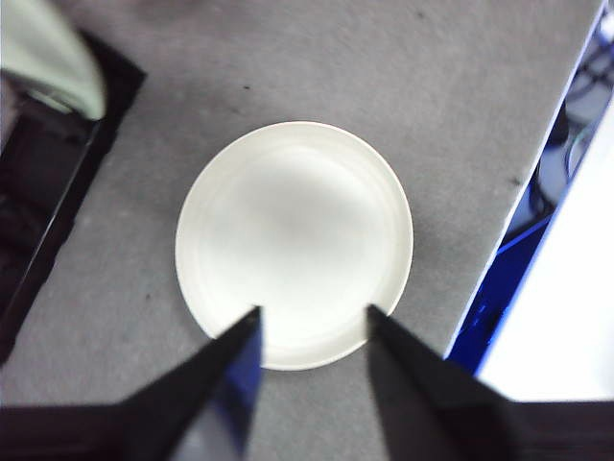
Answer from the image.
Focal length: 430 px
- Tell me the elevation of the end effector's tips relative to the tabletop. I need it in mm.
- About 232 mm
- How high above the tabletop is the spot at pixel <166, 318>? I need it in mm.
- About 0 mm
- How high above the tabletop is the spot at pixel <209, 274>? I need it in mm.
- About 15 mm
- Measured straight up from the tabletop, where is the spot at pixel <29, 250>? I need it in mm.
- About 21 mm
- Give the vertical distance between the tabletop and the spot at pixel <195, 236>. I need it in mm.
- About 20 mm
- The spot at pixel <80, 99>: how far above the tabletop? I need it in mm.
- About 47 mm
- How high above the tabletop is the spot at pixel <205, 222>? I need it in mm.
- About 19 mm
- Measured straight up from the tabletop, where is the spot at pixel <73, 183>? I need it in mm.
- About 19 mm
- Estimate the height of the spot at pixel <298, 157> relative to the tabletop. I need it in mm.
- About 16 mm
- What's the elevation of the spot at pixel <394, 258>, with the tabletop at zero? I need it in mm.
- About 16 mm
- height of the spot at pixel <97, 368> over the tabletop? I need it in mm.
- About 0 mm
